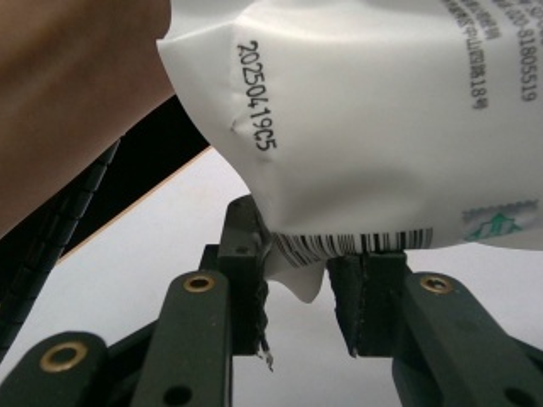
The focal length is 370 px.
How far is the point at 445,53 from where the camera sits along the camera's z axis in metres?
0.062

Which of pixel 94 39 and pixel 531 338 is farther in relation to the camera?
pixel 531 338

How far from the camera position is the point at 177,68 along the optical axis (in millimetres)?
70

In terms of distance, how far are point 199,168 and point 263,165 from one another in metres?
0.406

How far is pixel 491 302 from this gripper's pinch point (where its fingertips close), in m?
0.146

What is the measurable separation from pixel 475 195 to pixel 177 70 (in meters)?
0.062

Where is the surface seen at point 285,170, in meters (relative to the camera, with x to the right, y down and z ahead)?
(0.003, -0.006, 0.071)

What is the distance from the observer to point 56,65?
0.365 feet

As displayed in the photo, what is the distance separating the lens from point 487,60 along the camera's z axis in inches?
2.45

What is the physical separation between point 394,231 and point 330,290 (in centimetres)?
17.0

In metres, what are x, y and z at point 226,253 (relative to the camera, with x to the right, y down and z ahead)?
(-0.010, 0.011, 0.078)

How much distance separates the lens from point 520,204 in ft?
0.233

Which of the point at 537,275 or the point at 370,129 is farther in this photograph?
the point at 537,275

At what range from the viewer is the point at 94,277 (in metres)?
0.335

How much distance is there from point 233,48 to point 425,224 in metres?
0.050

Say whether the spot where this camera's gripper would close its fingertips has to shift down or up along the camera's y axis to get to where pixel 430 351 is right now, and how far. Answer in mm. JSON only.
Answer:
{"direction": "down", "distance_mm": 17}

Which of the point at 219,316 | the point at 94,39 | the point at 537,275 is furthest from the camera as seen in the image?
the point at 537,275

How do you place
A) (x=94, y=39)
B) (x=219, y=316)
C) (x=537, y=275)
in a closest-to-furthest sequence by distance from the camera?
(x=219, y=316) < (x=94, y=39) < (x=537, y=275)

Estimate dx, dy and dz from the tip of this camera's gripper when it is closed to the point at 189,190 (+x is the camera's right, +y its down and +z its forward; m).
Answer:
(-0.101, -0.021, 0.311)

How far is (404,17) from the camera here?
0.210ft

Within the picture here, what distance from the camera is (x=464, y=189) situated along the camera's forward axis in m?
0.070

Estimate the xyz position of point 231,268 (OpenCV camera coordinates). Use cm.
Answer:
(-0.9, 1.4, 7.8)

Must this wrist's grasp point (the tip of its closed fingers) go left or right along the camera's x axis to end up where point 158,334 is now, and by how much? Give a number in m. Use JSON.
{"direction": "left", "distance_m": 0.024}

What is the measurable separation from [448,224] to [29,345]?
1.067 feet

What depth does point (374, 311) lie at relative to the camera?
0.079 meters

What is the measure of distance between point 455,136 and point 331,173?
0.90 inches
